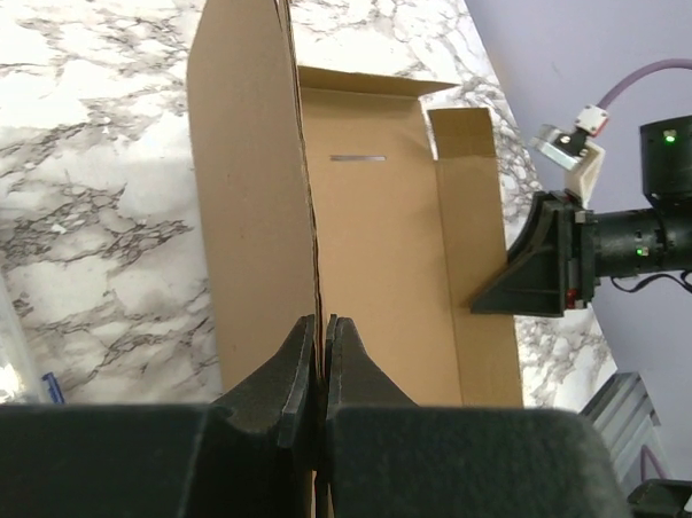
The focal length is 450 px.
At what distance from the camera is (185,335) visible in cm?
33.8

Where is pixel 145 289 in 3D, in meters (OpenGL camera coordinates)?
(-0.148, -0.023, -0.331)

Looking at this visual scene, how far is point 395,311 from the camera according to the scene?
0.416m

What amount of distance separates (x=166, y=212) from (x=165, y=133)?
0.070m

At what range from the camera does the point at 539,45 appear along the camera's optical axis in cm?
68.2

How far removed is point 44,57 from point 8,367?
229 millimetres

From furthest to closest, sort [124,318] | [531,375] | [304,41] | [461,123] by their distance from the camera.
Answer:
1. [531,375]
2. [304,41]
3. [461,123]
4. [124,318]

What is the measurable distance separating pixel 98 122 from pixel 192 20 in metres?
0.145

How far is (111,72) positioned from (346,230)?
8.98 inches

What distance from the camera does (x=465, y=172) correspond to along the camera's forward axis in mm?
447

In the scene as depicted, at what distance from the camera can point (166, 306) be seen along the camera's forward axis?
1.103 feet

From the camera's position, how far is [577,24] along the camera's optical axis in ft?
2.096

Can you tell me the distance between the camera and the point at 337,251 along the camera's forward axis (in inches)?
15.52

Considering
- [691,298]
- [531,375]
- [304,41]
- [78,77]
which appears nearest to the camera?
[78,77]

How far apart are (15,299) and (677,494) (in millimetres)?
592

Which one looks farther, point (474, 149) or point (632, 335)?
point (632, 335)

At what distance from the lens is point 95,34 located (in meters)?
0.361

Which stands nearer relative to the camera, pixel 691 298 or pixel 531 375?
pixel 531 375

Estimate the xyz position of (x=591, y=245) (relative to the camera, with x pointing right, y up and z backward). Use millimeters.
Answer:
(201, 11, -364)

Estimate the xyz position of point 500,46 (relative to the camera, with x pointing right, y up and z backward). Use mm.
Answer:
(248, 341, -723)

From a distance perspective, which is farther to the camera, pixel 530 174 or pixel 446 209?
pixel 530 174

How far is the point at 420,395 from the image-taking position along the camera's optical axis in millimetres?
419

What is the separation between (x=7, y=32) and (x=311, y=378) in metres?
0.376
